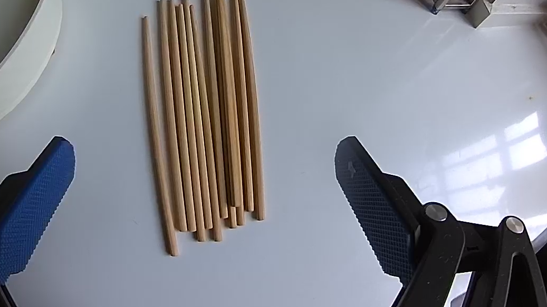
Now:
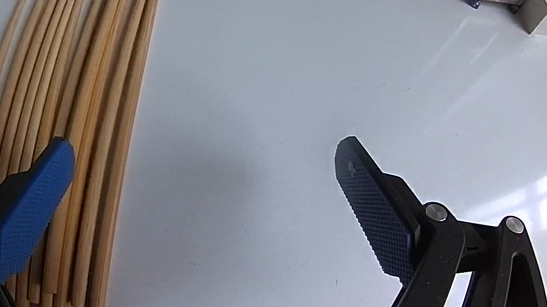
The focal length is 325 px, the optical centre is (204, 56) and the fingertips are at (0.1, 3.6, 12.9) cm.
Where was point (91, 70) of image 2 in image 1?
[226, 88]
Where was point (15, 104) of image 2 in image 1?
[179, 114]
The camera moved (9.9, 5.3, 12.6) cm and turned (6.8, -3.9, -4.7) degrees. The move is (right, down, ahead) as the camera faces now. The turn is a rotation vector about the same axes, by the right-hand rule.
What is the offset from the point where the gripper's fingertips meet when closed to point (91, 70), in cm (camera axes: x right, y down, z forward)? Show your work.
Same point in image 1: (226, 88)
Lens distortion: small
Corrected for the turn = (226, 88) rotated by (-6.8, 3.9, 4.7) degrees = (245, 131)
Parallax in x = 245 − 91 = 154 px
Pixels from centre = 245 − 204 = 41 px
Depth = (focal length × move right − pixels from centre × move ahead) / parallax = (325 × 9.9 − 41 × 12.6) / 154 = (3217.5 − 516.6) / 154 = 2700.9 / 154 = 17.5 cm
Right of the camera ≈ -6.4 cm
Down from the camera ≈ 0.8 cm
From the fingertips = (right, down, depth) − fingertips = (-6.4, 0.8, 17.5) − (0.1, 3.6, 12.9) = (-6.5, -2.8, 4.6) cm
Would closing now pinch that exact spot? no
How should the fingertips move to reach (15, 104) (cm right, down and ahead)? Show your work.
Same point in image 1: (179, 114)
Lens distortion: too large to triangulate
Depth by eye ≈ 16.1 cm
Right of the camera ≈ -10.8 cm
Down from the camera ≈ 2.7 cm
From the fingertips = (right, down, depth) − fingertips = (-10.8, 2.7, 16.1) − (0.1, 3.6, 12.9) = (-10.9, -0.9, 3.2) cm
Would closing now pinch that exact spot? no
